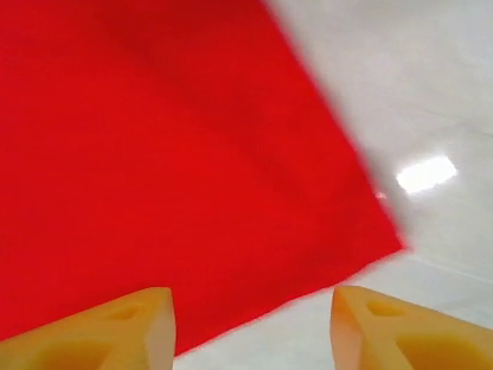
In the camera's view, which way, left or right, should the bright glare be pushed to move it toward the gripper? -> Left.
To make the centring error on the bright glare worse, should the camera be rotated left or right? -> Left.
